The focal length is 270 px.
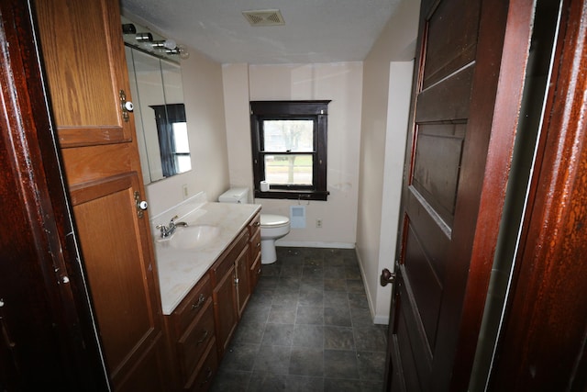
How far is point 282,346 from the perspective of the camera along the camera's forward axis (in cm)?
210

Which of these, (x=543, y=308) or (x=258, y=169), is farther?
(x=258, y=169)

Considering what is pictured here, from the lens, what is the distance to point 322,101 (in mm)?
3188

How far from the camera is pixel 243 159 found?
3445 millimetres

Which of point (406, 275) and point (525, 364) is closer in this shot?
point (525, 364)

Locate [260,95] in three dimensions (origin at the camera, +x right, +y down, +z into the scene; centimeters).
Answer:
(-41, -123, 331)

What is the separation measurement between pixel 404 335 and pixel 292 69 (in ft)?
9.79

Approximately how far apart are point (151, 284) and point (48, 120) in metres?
0.81

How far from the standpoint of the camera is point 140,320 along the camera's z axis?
1044mm

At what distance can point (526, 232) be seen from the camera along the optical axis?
439 mm

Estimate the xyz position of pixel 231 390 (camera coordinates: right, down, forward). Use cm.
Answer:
(-40, 126, 176)

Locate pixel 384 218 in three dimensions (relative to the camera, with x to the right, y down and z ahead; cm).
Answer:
(71, 17, 213)

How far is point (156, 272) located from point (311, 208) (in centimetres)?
262

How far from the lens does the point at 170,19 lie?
1.88 metres

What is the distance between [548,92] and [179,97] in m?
2.42

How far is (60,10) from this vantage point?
70cm

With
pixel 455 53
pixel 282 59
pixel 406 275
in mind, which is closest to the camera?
pixel 455 53

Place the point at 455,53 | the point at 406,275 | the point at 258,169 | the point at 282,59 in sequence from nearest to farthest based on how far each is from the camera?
the point at 455,53, the point at 406,275, the point at 282,59, the point at 258,169

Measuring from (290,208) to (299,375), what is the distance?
2062 millimetres

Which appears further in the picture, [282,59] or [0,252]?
[282,59]

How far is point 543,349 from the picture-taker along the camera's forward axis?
454mm

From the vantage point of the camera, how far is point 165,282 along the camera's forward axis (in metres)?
1.39

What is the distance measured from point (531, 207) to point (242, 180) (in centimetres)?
326
